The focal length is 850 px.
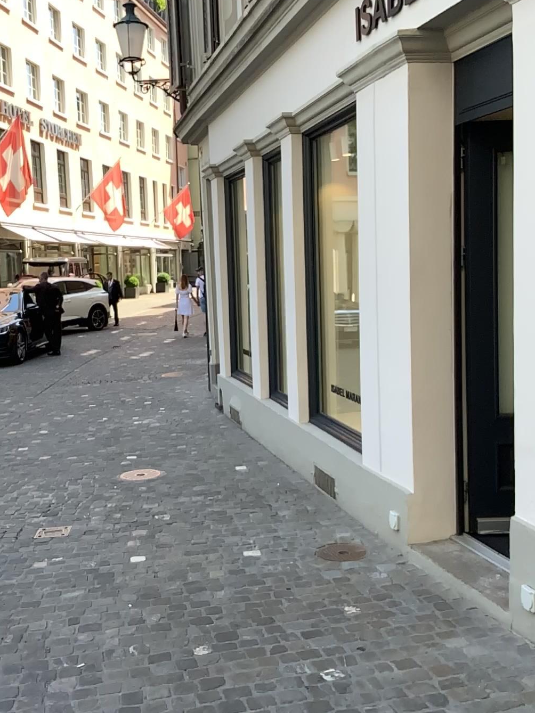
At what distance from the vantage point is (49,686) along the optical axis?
328 cm

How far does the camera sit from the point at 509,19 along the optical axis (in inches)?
137

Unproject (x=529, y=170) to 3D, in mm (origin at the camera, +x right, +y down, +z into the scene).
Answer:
(995, -707, 3272)

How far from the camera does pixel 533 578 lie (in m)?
3.44

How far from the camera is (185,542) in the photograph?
4.87m

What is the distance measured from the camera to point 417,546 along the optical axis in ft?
14.8

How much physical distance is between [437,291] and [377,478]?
1165mm

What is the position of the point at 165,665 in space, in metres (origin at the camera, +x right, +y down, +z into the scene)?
(-0.41, 1.23, 3.38)

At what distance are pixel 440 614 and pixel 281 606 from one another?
715 millimetres

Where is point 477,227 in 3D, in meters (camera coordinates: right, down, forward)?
(1.10, -0.68, 4.51)

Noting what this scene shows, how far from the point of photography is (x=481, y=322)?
455 centimetres

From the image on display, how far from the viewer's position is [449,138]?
4.35 metres

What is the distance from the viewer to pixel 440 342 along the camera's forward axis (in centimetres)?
445

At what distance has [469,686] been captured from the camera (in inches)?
123
